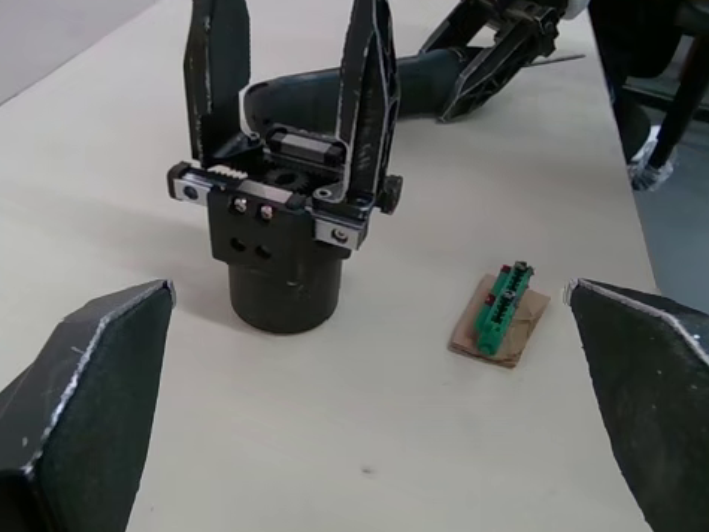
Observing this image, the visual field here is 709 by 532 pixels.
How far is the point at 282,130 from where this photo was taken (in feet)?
0.776

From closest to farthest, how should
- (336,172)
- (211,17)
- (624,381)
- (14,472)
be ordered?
1. (14,472)
2. (624,381)
3. (211,17)
4. (336,172)

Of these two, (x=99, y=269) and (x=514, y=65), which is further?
(x=514, y=65)

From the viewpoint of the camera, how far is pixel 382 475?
0.646 feet

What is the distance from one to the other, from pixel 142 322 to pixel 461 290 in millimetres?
202

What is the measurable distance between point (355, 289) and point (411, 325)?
3.1 cm

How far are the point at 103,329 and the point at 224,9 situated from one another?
0.139 metres

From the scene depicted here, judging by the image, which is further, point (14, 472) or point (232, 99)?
point (232, 99)

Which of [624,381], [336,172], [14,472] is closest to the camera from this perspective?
[14,472]

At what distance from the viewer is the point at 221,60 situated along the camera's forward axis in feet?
0.629

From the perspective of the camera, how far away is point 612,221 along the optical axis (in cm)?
32.2

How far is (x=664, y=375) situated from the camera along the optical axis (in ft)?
0.251

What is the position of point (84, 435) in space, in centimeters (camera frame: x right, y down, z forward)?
(-3.1, 1.9, 6.6)

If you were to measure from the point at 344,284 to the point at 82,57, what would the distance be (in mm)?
299

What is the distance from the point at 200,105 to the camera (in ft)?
0.641

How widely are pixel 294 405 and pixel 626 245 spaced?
195 millimetres

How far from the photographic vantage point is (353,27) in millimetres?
172

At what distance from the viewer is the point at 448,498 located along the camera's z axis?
19.3 centimetres

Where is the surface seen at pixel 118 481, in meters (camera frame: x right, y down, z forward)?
(-0.031, 0.028, 0.075)

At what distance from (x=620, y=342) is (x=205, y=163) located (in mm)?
163

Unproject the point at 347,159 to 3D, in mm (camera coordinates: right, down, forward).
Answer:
(-3, -35, 192)

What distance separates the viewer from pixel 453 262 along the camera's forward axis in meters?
0.285
